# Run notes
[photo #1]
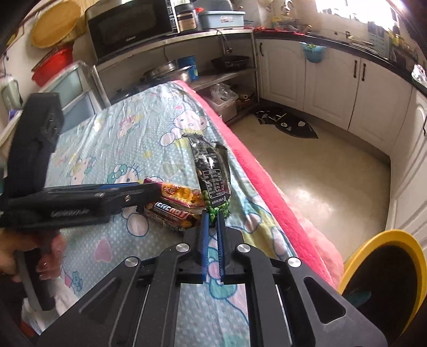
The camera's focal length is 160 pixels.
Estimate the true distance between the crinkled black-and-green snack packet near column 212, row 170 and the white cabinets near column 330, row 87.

Just about 1.241 m.

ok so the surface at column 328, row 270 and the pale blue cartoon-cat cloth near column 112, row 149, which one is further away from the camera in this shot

Looks like the pale blue cartoon-cat cloth near column 112, row 149.

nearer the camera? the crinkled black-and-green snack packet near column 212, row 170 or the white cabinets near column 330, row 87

The crinkled black-and-green snack packet is nearer the lens.

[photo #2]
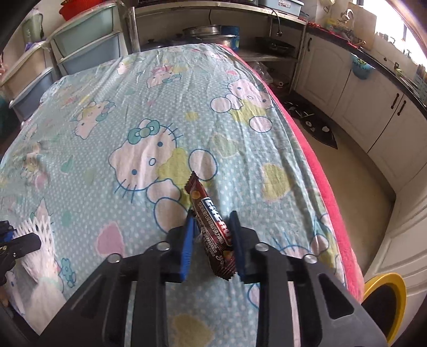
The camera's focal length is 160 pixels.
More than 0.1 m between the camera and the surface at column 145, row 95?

Yes

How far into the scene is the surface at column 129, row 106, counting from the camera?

I'd say 0.216 m.

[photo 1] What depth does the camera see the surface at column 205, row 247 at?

0.083 m.

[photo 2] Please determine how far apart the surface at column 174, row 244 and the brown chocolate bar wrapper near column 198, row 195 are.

I get 0.046 m.

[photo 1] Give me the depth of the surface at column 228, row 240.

Somewhere near 0.089 m.

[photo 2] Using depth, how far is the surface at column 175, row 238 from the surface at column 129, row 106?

They're about 0.221 m apart.

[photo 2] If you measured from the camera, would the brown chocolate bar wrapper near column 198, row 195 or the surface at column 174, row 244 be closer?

the surface at column 174, row 244

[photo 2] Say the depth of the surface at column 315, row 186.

0.138 m or so.

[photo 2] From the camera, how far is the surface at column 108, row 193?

0.137 m or so.

